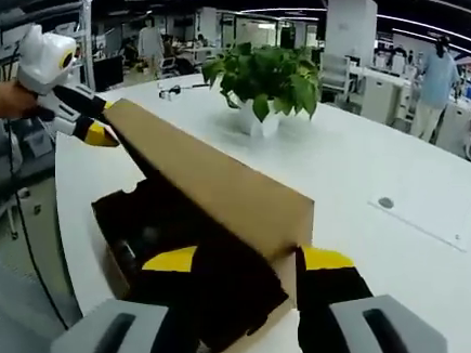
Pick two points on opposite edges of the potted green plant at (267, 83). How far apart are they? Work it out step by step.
Actual size ≈ 26.4 cm
Endpoints: (236, 108), (303, 56)
Size in pixels = √((303 - 236)² + (108 - 56)²) = 85 px
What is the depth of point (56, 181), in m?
0.47
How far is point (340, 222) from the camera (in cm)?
40.9
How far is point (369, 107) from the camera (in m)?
2.84
